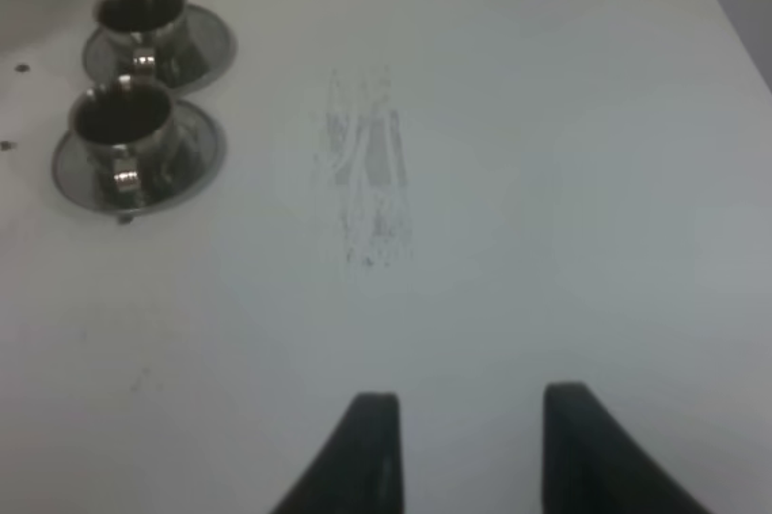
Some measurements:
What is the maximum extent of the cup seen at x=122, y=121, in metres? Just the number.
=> 0.070
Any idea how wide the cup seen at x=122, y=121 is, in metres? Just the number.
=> 0.049
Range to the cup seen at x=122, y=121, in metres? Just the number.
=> 0.464
